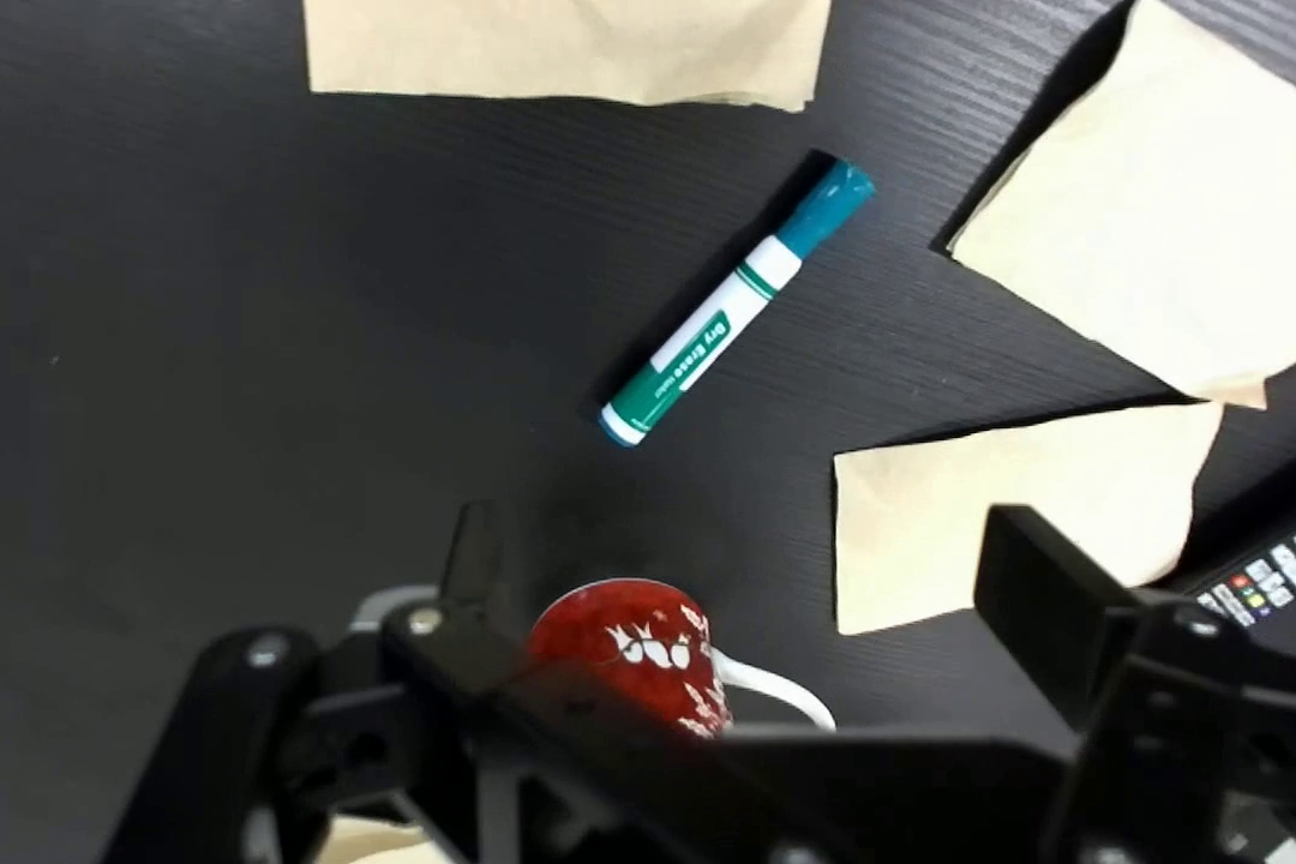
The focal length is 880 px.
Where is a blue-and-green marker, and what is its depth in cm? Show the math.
Position in the image: (727, 312)
Opposite edges: (609, 436), (858, 169)
Size in pixels = √((858 - 609)² + (436 - 169)²) = 365 px
Real size ≈ 13.2 cm
Distance from the camera = focal length · real size / size in pixels = 880 · 13.2 / 365 = 31.8 cm
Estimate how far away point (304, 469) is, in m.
0.369
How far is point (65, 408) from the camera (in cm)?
34.4
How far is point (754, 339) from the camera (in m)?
0.355
